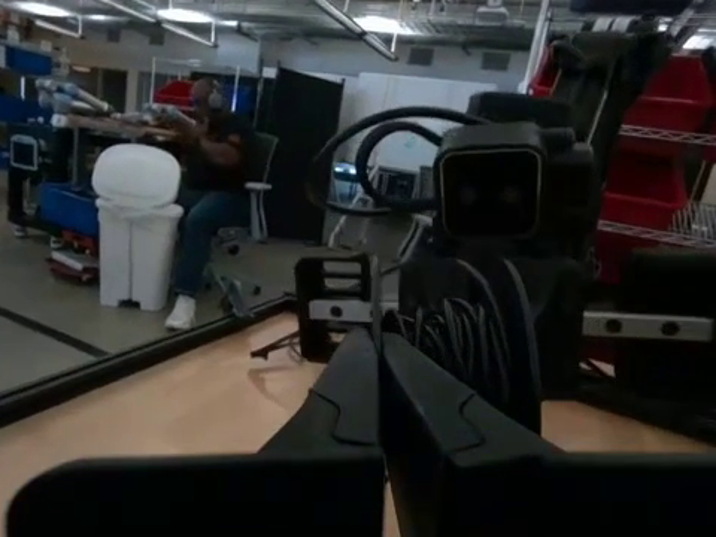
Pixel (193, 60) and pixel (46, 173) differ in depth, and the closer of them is pixel (46, 173).
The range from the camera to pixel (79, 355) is 206 centimeters.
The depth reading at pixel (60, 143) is 326 centimeters.
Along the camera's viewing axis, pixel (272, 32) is 510 centimeters out.
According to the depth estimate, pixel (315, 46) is 508 centimeters from the camera.
